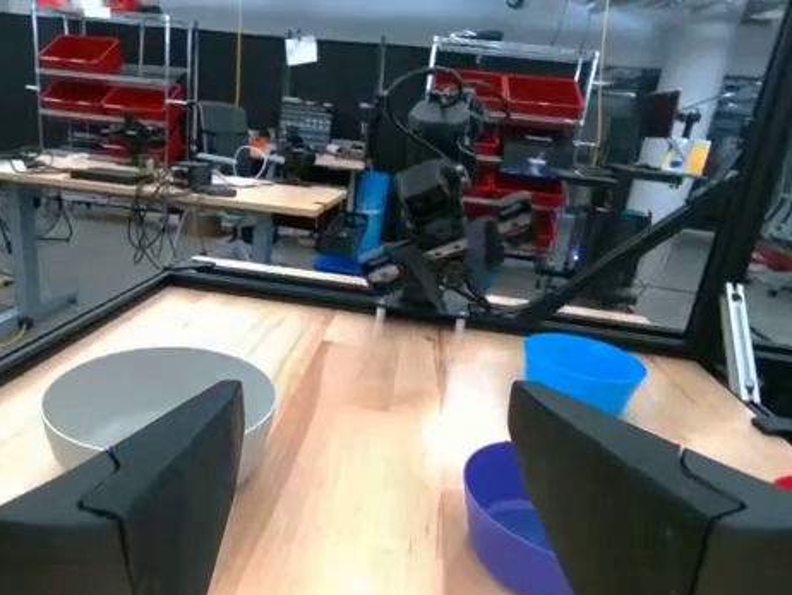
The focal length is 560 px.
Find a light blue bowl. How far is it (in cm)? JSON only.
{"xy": [597, 359], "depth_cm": 60.1}
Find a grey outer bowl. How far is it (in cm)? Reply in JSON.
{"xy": [117, 391], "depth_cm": 43.3}
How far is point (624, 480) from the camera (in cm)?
7.2
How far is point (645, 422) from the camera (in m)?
0.542
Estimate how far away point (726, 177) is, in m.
0.653
